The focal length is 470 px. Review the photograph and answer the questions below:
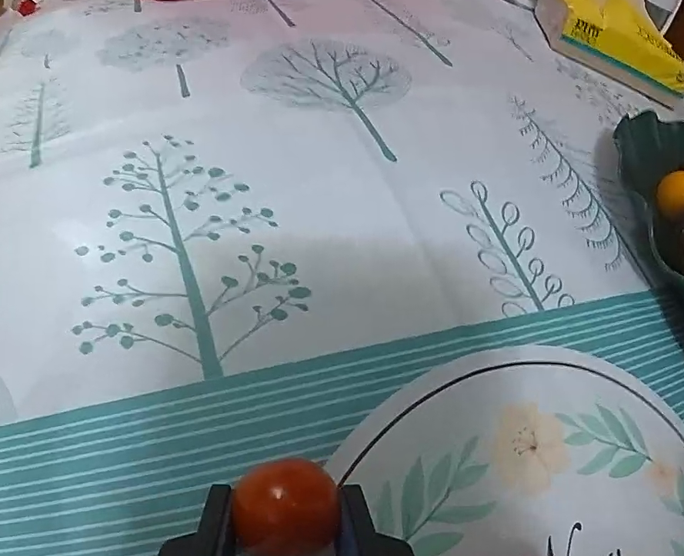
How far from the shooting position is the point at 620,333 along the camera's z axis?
0.585 ft

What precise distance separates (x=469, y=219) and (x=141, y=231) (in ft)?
0.439

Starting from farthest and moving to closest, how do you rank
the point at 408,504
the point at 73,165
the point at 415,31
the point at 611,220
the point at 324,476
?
the point at 415,31, the point at 611,220, the point at 73,165, the point at 408,504, the point at 324,476

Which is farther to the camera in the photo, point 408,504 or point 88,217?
point 88,217

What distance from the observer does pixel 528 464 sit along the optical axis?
0.139 m

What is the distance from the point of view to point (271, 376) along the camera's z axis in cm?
14.4

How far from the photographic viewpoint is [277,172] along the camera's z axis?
0.198 metres

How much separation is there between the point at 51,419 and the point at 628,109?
1.378 feet

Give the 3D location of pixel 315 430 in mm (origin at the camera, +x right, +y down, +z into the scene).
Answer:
(-7, 45, 136)

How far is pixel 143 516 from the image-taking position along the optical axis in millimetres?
112

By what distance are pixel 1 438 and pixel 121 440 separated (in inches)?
1.72

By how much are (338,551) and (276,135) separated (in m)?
0.177

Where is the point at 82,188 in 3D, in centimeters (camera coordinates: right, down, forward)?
(-11.0, -4.4, 18.3)

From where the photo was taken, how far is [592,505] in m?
0.133

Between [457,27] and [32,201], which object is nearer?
[32,201]

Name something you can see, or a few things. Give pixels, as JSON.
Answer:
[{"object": "green dish", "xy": [658, 276]}]

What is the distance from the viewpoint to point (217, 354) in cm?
14.6

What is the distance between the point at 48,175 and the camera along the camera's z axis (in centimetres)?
18.6
